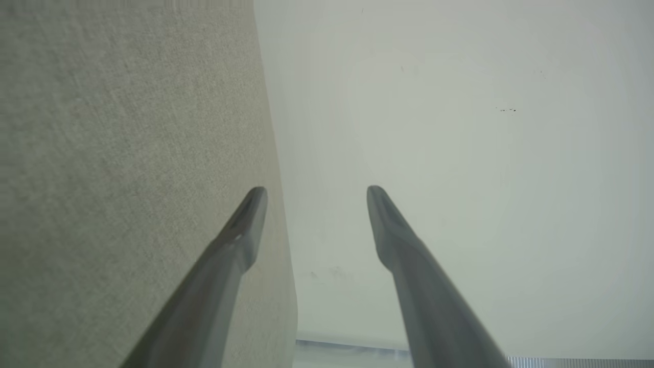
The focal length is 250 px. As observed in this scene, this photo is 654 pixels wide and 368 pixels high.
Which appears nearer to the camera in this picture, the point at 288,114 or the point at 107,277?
the point at 107,277

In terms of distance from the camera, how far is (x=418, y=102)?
1.919ft

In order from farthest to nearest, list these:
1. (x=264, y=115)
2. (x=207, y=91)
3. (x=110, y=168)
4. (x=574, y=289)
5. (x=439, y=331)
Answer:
(x=574, y=289) → (x=264, y=115) → (x=207, y=91) → (x=110, y=168) → (x=439, y=331)

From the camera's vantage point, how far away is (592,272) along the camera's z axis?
760 mm

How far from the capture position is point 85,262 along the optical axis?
0.11 meters

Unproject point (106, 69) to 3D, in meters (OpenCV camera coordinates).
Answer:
(-0.109, -0.054, 0.120)

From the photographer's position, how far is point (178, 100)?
170mm

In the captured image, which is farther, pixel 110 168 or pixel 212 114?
pixel 212 114

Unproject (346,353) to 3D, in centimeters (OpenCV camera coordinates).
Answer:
(10.0, 81.4, 112.9)

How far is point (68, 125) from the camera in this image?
10.5 cm

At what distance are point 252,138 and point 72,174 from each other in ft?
0.64

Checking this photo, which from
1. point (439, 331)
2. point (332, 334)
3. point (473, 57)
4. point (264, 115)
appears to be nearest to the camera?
point (439, 331)

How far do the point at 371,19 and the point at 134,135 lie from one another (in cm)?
51.6

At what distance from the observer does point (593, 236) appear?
0.72 meters

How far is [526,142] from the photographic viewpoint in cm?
61.2

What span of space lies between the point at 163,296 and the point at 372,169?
1.911 ft

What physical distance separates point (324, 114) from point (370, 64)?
15.5 cm

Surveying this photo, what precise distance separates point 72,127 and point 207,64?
120mm

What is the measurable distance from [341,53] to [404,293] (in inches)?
22.08

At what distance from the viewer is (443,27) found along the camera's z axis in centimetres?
50.3

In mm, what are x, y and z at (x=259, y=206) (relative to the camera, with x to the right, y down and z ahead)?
(-25, 11, 95)

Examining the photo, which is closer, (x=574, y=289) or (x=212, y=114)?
(x=212, y=114)

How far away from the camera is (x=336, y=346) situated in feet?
3.90
